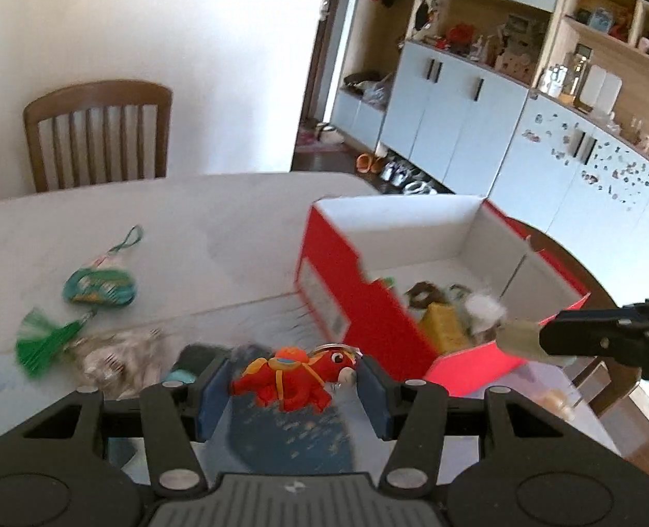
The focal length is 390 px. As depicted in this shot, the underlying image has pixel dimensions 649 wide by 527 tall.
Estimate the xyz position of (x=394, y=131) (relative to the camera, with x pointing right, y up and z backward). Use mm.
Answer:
(511, 937, -2640)

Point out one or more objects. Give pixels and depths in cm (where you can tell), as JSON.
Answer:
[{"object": "red box", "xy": [364, 306], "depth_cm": 33.6}, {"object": "silver foil packet", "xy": [116, 360], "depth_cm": 26.9}, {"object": "cord", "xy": [100, 285]}, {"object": "red toy keychain", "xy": [293, 377], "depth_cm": 15.0}, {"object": "green tassel", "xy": [39, 342], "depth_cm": 29.6}]

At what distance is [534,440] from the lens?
2.56 inches

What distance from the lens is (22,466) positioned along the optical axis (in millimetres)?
48

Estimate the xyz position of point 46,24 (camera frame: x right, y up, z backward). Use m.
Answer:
(-0.768, 0.694, -0.731)

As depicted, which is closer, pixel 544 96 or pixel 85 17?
pixel 85 17

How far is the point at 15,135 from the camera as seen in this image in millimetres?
868

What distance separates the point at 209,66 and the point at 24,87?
0.60 m

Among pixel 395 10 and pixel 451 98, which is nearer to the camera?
pixel 451 98

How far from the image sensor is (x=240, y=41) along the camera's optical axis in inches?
43.85

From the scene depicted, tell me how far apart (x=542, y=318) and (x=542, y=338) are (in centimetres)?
33.8

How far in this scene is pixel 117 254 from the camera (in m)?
0.43

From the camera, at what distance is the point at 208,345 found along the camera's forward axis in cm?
36.0

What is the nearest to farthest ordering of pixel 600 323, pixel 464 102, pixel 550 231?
pixel 600 323, pixel 550 231, pixel 464 102

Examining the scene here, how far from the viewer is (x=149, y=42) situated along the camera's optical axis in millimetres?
956

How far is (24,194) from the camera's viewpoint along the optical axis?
98.7 centimetres

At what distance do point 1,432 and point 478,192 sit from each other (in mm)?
2368

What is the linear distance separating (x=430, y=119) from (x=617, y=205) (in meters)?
1.32
